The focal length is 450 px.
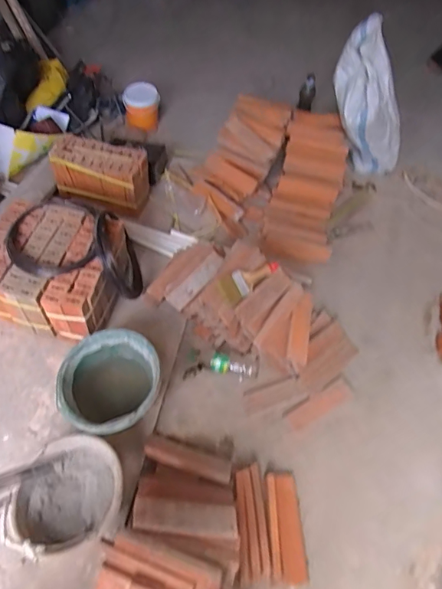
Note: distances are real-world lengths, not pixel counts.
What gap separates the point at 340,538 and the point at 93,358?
2.518ft

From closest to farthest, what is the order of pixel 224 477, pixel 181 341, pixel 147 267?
pixel 224 477, pixel 181 341, pixel 147 267

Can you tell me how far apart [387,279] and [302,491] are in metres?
0.794

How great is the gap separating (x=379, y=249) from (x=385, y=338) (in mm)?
327

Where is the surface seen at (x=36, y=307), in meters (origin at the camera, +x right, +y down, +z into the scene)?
(-0.524, 0.034, 1.246)

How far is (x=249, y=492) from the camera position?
3.949 ft

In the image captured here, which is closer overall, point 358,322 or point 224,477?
point 224,477

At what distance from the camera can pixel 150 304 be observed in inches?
57.16

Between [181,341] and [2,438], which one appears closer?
[2,438]

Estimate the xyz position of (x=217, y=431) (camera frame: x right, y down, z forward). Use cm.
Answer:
(-1.6, 37.1, 131.7)

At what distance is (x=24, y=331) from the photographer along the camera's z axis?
136.3 cm

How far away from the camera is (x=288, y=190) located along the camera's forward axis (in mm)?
1755

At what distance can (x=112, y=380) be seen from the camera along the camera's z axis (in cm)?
130.3

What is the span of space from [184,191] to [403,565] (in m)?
1.281

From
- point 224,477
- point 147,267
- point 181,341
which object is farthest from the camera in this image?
point 147,267

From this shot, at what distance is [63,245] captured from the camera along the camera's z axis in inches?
51.52

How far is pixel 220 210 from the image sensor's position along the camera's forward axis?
1.711 meters

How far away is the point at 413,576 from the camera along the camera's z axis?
1.201 metres

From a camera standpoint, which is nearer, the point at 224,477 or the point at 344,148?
the point at 224,477

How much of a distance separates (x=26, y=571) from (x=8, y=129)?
132.3cm

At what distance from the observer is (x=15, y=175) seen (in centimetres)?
161.8

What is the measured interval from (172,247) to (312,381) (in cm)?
63.7

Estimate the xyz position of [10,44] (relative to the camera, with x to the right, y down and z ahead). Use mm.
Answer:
(-803, -952, 1534)
